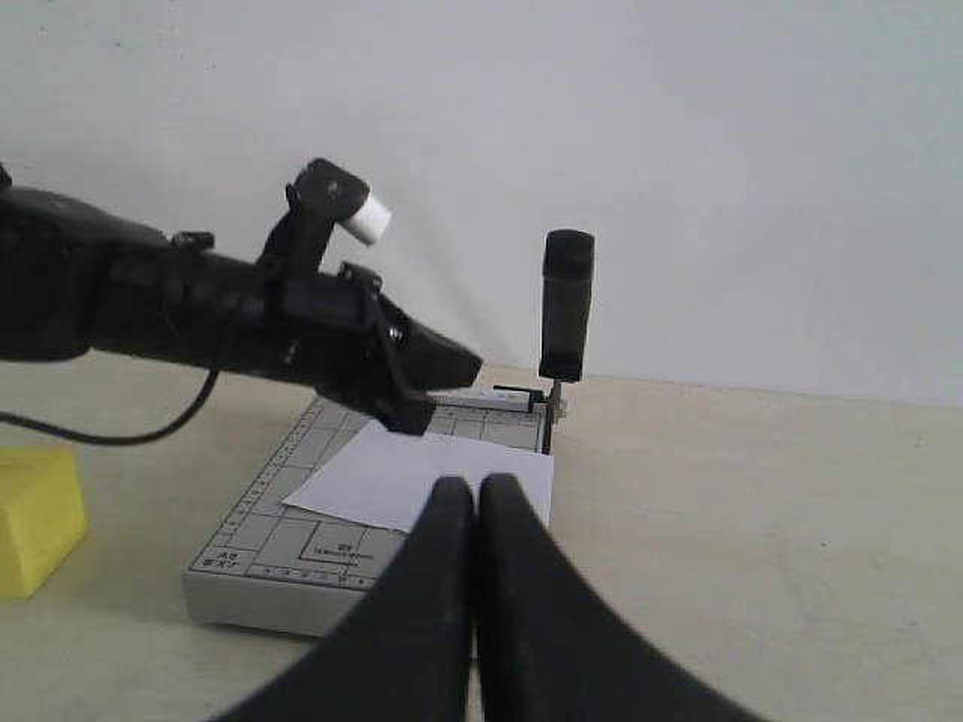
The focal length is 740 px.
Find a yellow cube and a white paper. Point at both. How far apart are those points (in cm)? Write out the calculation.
Yellow cube: pixel (41, 500), depth: about 42.7 cm
White paper: pixel (379, 480), depth: about 46.9 cm
Offset across the image: about 18.7 cm
Depth offset = 46.9 - 42.7 = 4.2 cm
Total distance = sqrt(offset across the image^2 + depth offset^2) = sqrt(18.7^2 + 4.2^2) = 19.2 cm
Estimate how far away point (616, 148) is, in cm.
62.4
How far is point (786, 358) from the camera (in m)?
0.67
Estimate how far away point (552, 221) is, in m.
0.66
